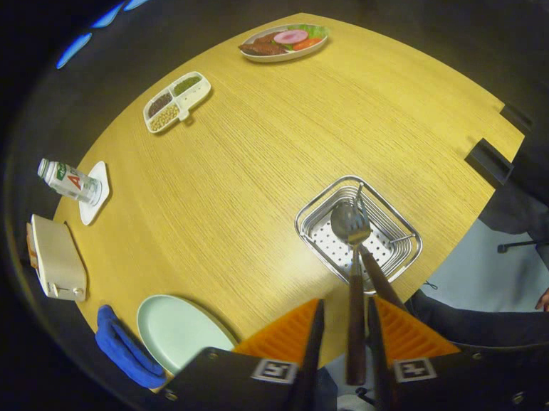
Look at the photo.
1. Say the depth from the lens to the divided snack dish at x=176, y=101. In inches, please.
Approximately 17 in.
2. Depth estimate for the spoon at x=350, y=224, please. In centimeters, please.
The camera is 25 cm from the spoon at x=350, y=224.
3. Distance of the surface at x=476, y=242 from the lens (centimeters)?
Somewhere near 94 cm.
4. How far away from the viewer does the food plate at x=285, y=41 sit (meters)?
It's roughly 0.40 m from the lens.
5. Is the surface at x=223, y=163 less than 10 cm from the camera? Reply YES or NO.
NO.
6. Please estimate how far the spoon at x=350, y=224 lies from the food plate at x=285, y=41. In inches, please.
Around 19 in, point to point.
